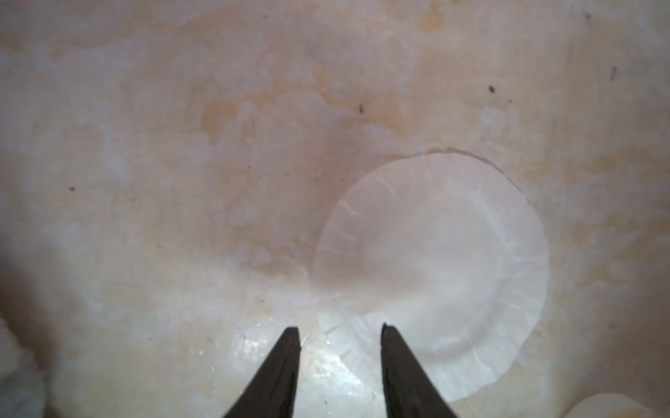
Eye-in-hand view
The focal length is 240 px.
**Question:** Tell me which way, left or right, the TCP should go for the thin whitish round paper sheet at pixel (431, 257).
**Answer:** right

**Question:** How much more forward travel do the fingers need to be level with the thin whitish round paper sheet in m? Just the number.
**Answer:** 0.037

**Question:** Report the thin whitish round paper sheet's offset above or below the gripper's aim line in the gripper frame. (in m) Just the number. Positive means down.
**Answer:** -0.009

